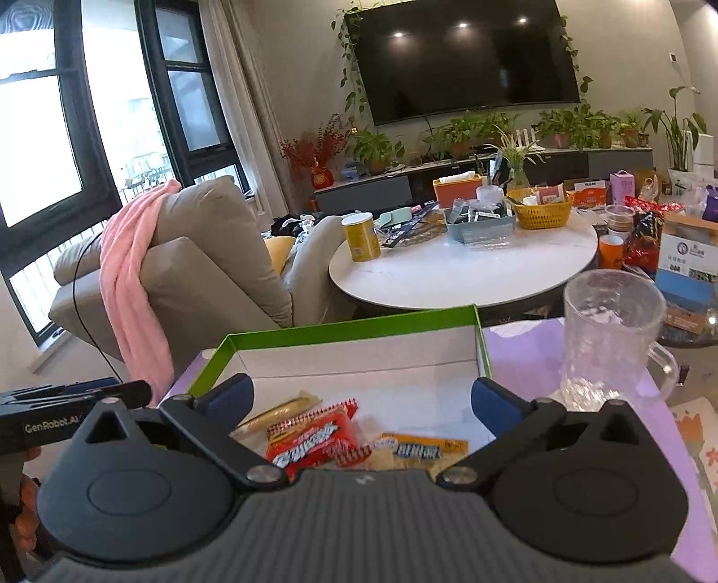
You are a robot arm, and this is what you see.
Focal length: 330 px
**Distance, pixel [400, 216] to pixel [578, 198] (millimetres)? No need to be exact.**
1562 mm

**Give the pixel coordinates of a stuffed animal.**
This photo doesn't show any stuffed animal.

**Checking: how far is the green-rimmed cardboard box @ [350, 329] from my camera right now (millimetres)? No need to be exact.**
335 mm

